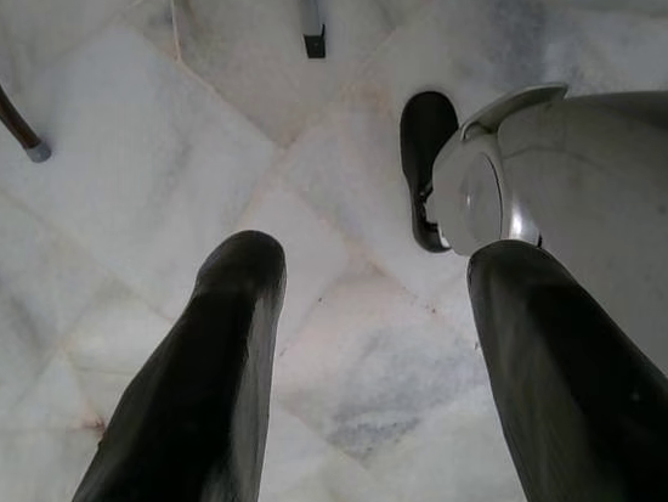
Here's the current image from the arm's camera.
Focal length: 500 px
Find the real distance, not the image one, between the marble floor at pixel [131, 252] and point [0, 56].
286 mm
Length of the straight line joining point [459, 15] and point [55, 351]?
699 mm
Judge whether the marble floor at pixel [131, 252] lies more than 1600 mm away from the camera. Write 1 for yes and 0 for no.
0
